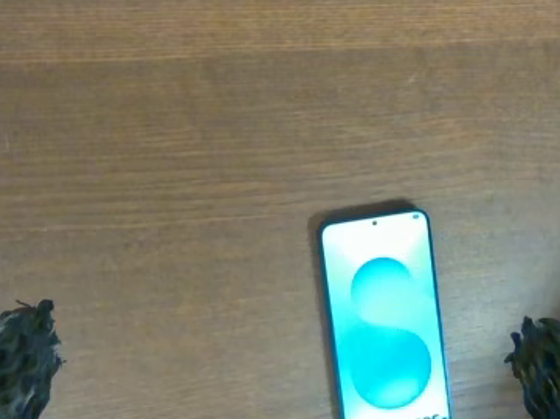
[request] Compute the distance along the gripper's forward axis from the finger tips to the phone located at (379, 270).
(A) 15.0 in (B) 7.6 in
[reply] (B) 7.6 in
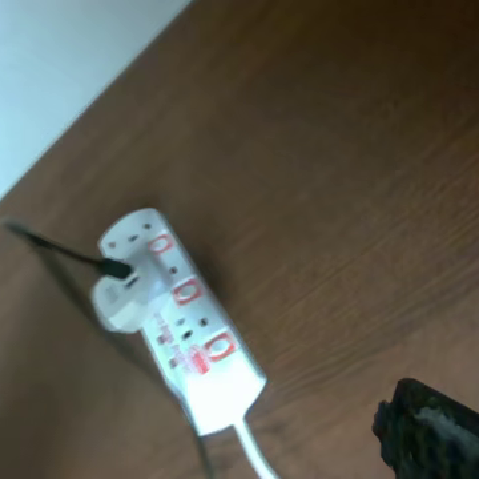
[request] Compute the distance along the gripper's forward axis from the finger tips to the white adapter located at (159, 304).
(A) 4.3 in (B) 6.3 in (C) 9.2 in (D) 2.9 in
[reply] (C) 9.2 in
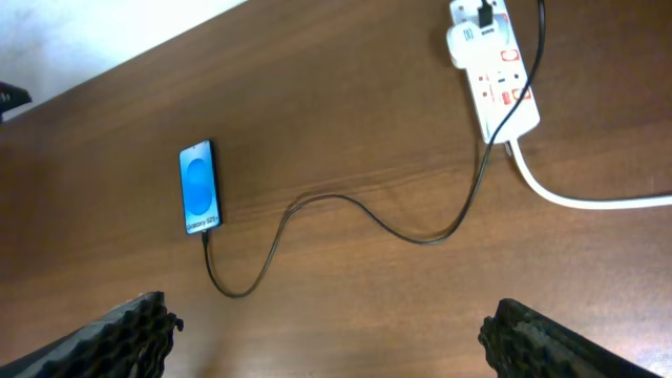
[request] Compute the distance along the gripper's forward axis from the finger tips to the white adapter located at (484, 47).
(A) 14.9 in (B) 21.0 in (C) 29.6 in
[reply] (A) 14.9 in
